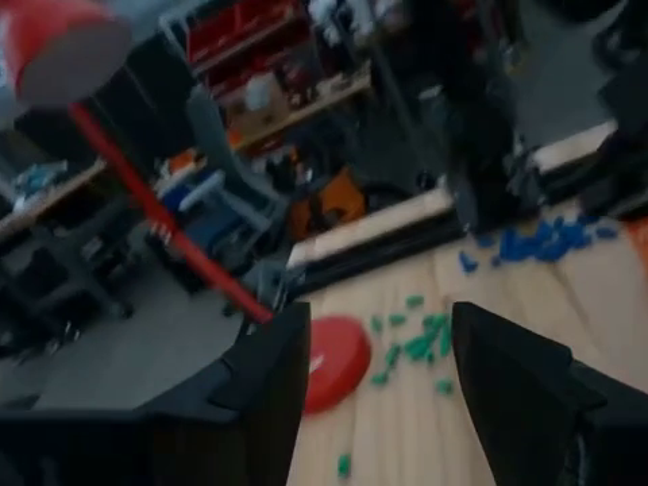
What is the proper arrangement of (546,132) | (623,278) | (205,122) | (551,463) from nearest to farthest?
(551,463) → (623,278) → (205,122) → (546,132)

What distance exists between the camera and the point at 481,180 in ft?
1.996

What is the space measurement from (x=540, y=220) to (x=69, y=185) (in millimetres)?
3675

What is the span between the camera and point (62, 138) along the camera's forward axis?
4.560 metres

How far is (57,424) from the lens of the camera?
0.116 feet

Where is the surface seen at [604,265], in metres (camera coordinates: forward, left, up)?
(0.471, -0.316, -0.025)

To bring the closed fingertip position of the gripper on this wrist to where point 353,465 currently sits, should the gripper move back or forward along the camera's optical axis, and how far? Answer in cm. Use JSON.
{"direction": "forward", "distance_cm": 32.0}

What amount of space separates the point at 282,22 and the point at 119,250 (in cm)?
251.0

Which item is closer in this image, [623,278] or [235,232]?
[623,278]

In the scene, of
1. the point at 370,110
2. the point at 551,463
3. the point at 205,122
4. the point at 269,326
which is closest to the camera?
the point at 551,463

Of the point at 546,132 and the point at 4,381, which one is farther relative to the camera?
the point at 4,381

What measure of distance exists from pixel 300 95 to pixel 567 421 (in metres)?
2.958

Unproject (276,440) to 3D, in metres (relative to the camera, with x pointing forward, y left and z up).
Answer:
(0.072, 0.008, -0.032)

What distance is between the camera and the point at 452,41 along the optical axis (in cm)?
51.8

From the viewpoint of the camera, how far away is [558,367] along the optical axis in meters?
0.069

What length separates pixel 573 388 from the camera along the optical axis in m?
0.062

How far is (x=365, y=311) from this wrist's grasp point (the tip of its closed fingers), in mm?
523

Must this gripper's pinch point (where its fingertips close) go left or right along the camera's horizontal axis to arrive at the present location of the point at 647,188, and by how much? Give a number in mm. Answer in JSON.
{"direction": "right", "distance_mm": 193}

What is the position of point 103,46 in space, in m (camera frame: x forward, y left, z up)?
(0.444, 0.217, 0.194)

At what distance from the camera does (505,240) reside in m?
0.579

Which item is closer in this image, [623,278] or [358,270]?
[623,278]

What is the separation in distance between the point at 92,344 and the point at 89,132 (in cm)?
333.9

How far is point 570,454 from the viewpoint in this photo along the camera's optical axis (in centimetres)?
5.9

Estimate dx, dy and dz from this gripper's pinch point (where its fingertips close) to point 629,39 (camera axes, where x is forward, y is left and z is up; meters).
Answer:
(0.177, -0.193, 0.160)

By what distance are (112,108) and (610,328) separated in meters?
4.723

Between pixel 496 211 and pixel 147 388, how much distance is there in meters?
2.391

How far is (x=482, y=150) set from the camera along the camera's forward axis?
22.41 inches
